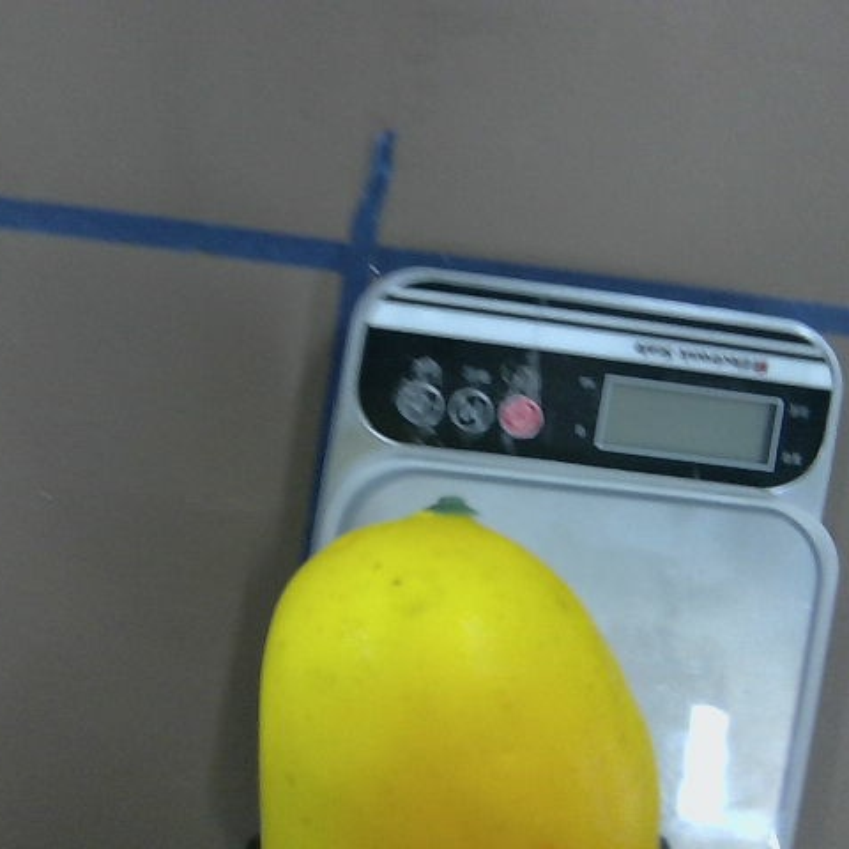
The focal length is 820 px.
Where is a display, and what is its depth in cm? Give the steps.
Pixel: (688, 421)
Edges: (598, 411), (777, 435)
Apparent size = sqrt((777 - 598)**2 + (435 - 411)**2) = 181 px
True size ~ 5.4 cm
Depth = focal length * true size / apparent size = 820 * 5.4 / 181 = 24.5 cm
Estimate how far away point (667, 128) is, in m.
0.254
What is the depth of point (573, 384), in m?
0.232
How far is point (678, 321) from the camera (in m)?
0.236
